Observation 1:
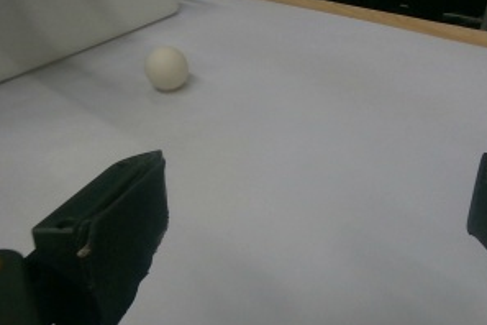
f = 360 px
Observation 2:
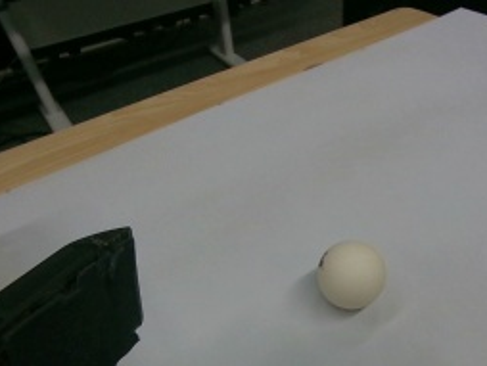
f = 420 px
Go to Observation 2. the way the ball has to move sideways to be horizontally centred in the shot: left.
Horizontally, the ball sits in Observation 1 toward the left.
